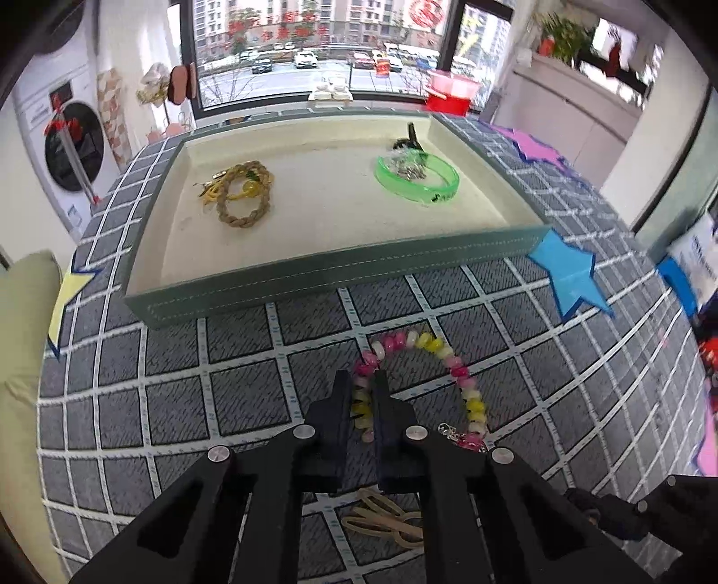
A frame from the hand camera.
> From where this photo was taken, how far away is the surface at [432, 107]? No need to be exact.
146 cm or so.
> So how far away from us is the surface at [332, 85] in this picture? No need to be exact.
Estimated at 135 cm.
> Could you estimate how far the surface at [388, 249] is from the camera? No need to be exact.
Looks like 14 cm.
